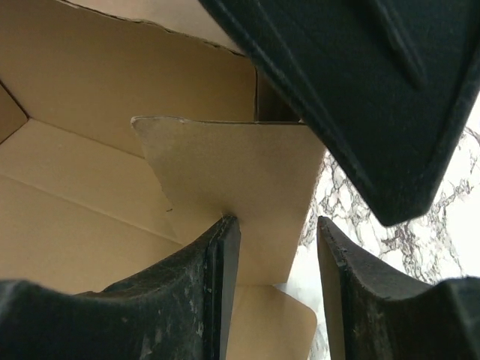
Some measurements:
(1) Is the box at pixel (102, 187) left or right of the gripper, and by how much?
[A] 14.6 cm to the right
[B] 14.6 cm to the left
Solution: [B] 14.6 cm to the left
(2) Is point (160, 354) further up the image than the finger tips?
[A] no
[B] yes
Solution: [A] no
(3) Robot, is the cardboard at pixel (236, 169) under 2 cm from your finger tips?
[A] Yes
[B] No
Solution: [B] No
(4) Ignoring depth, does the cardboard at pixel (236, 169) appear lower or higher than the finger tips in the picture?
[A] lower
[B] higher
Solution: [B] higher
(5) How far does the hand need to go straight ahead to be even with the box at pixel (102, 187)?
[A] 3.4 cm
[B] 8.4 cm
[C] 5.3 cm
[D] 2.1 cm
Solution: [B] 8.4 cm
